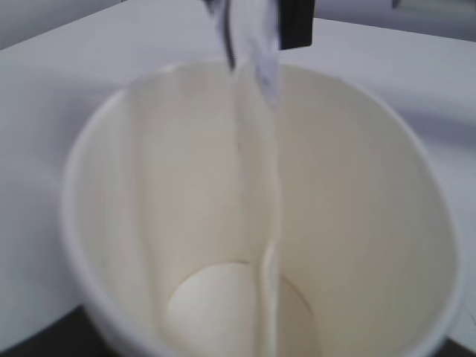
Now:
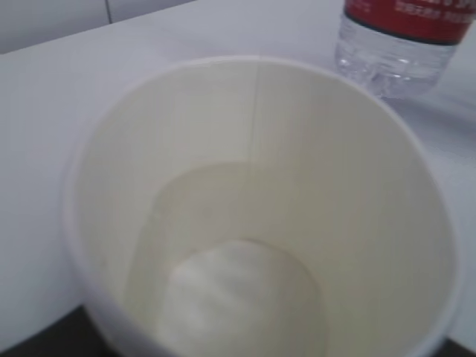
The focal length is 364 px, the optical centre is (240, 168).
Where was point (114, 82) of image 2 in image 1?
out of view
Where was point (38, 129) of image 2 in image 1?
out of view
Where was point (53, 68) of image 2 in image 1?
out of view
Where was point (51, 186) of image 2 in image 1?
out of view
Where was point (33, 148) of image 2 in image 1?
out of view
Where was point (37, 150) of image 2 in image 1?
out of view
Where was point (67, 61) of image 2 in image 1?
out of view
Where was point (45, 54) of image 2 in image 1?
out of view
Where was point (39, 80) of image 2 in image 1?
out of view
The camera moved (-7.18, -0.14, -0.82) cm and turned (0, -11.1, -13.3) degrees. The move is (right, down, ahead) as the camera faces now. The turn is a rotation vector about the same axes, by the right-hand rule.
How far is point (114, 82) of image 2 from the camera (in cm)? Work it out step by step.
Match in image 1: out of view, so can't triangulate
Estimated depth ≈ 23.7 cm
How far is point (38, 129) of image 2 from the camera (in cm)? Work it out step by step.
Match in image 1: out of view, so can't triangulate
Estimated depth ≈ 19.8 cm
